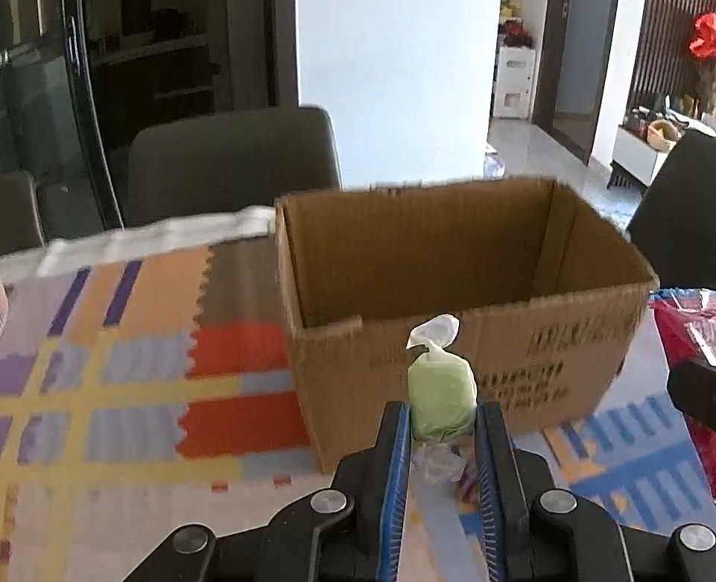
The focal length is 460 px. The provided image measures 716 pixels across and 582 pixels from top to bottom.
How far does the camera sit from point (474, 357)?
255mm

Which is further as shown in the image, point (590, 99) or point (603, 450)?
point (590, 99)

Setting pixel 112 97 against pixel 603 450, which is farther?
pixel 112 97

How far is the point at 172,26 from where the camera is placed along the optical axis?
2.844 m

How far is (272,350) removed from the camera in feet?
1.412

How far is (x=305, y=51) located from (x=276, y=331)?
3.407 feet

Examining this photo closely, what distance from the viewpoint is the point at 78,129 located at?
1.321 meters

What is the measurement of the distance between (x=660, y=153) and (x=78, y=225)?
264.2 cm

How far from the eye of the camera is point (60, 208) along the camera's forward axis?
1.519m

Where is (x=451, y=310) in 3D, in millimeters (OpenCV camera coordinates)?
(88, 19, 430)

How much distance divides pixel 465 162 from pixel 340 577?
1528mm

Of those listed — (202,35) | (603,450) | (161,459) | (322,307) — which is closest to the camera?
(603,450)

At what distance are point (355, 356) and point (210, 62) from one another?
5.056 feet

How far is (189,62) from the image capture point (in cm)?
279.3

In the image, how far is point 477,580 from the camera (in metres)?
0.248

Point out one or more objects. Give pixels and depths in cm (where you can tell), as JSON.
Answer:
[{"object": "red packet", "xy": [708, 337], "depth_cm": 12.0}, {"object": "small green wrapped snack", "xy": [440, 401], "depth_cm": 12.0}, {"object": "open cardboard box", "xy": [448, 308]}]

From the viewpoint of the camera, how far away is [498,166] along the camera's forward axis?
197.1 centimetres

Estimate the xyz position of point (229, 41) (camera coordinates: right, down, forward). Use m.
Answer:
(-0.468, -0.829, 1.343)
